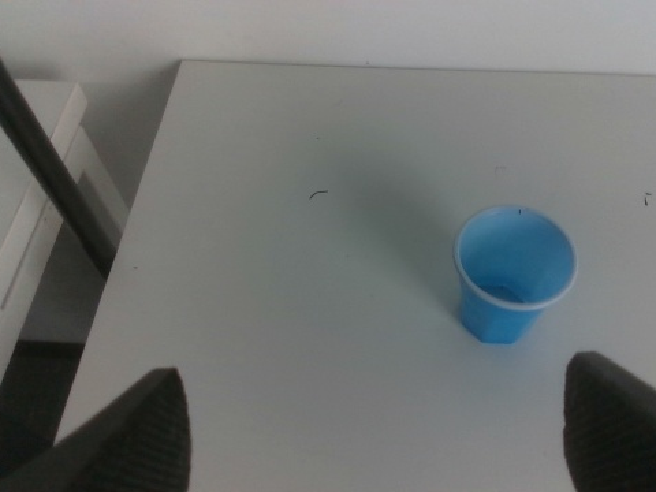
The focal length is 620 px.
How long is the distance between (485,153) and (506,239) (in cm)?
13.8

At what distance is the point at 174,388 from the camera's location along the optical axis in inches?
4.35

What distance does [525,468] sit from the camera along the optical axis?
36.3cm

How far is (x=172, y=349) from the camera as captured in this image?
0.427 m

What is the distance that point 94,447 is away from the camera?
0.288 ft

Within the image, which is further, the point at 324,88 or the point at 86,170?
the point at 86,170

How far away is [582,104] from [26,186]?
1.548 ft

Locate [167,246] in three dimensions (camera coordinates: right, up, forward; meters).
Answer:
(-0.121, -0.001, 0.477)

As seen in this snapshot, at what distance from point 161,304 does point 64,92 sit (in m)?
0.248

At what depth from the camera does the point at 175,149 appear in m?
0.535

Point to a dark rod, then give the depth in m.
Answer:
(19,137), 0.369 m

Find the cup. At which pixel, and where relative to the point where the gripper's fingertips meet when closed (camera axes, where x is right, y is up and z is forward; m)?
(513, 274), offset (0.115, 0.010, 0.299)

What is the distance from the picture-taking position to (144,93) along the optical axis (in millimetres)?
643

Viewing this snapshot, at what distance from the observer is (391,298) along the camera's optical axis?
0.437 meters

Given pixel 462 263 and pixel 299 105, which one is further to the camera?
pixel 299 105

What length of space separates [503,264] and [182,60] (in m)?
0.372

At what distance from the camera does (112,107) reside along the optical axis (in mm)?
664

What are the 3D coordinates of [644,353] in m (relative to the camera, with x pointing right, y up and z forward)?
(0.209, -0.071, 0.398)

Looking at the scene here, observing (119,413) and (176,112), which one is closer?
(119,413)
